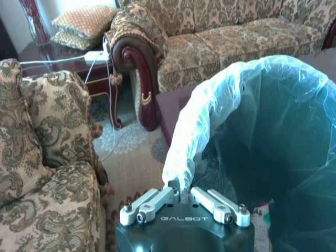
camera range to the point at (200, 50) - 1.4 m
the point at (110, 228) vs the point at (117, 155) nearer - the point at (110, 228)
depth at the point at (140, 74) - 1.3 m
